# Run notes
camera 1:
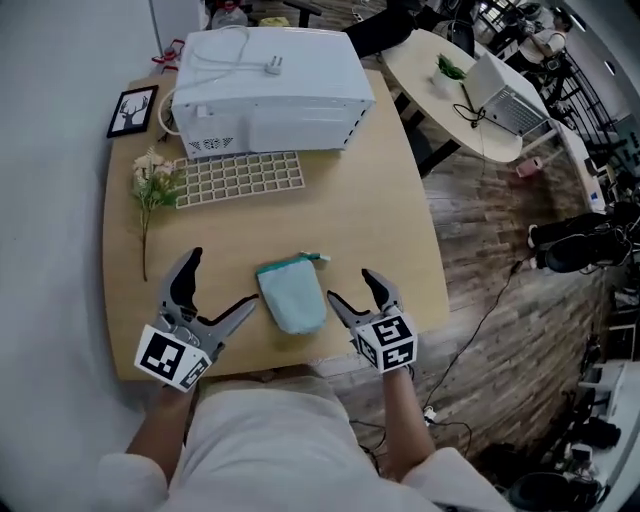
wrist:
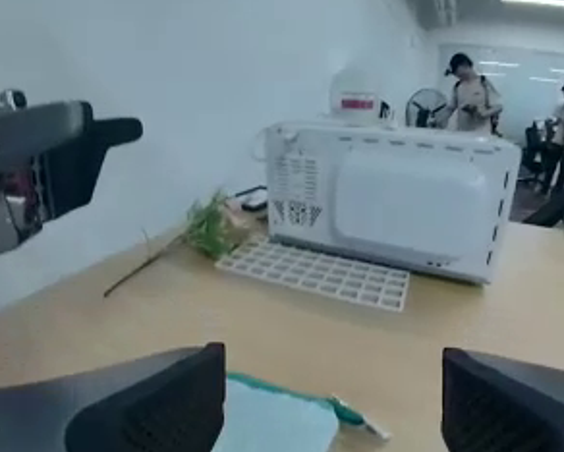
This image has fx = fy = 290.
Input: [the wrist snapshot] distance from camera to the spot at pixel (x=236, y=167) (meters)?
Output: Roughly 1.129 metres.
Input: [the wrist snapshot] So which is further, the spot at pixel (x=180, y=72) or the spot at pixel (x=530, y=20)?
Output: The spot at pixel (x=530, y=20).
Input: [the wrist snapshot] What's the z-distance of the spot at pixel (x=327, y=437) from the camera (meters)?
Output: Roughly 0.236 metres.
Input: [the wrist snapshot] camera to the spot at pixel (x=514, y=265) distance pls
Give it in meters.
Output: Roughly 0.509 metres.
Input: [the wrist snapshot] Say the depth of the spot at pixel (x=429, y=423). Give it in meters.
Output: Roughly 0.251 metres.
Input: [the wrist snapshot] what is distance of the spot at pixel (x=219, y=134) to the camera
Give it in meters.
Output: Roughly 1.018 metres.
